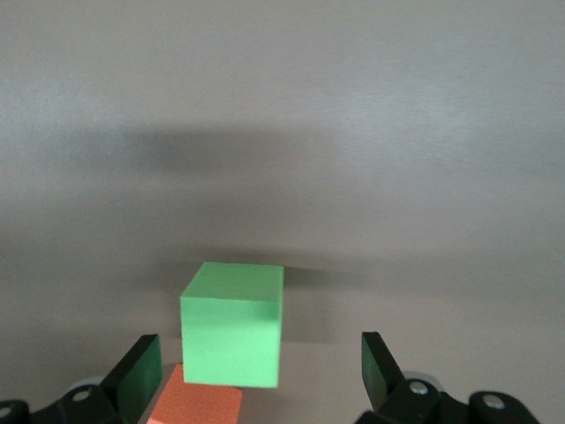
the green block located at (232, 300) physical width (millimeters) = 61
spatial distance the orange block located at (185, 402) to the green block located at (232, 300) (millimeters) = 118
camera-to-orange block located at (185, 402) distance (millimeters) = 260
